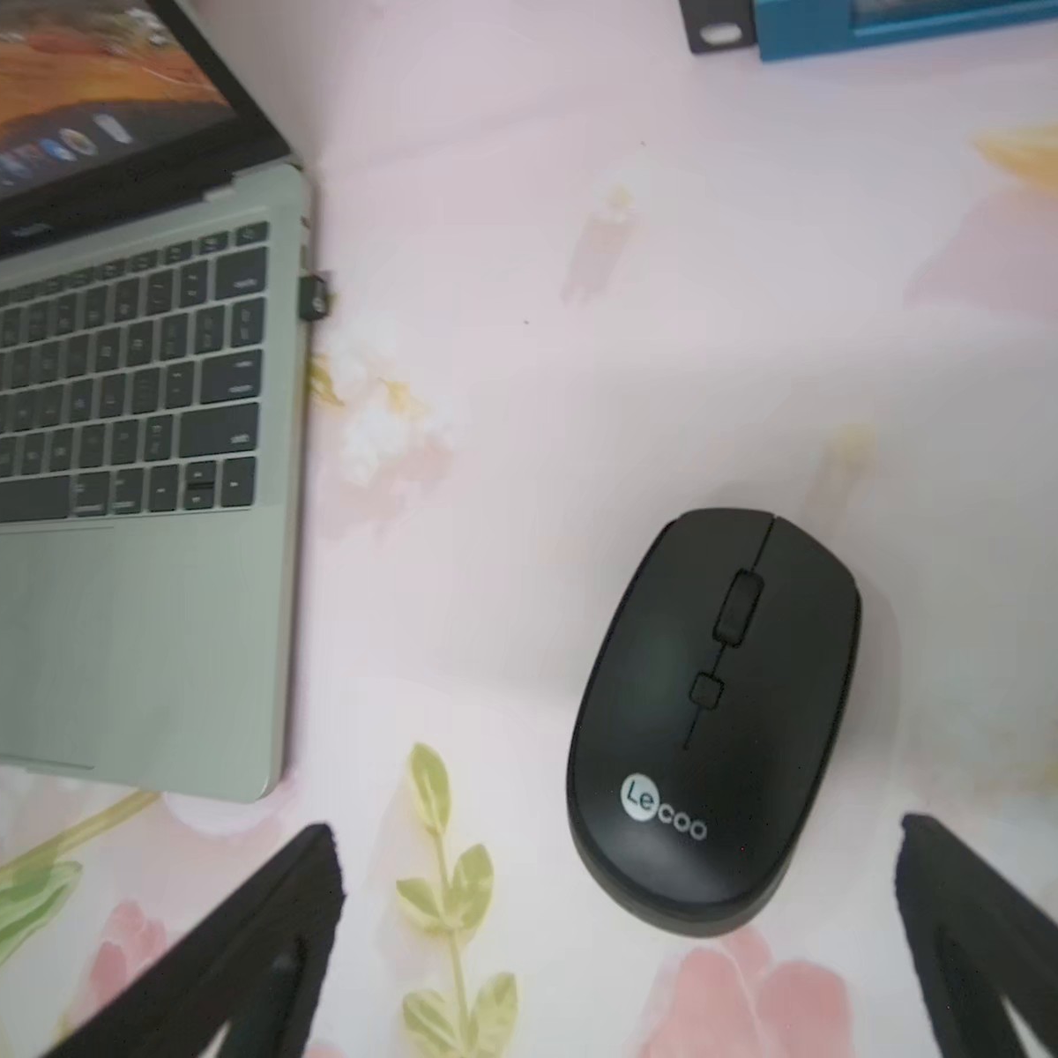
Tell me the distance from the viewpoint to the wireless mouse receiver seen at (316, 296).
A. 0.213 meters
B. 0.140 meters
A
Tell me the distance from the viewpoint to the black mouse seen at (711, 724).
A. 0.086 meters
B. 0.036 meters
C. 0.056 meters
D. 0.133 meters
D
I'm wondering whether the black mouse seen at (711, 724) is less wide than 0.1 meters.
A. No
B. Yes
B
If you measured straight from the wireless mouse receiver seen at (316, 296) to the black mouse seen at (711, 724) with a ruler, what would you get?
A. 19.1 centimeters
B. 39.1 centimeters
A
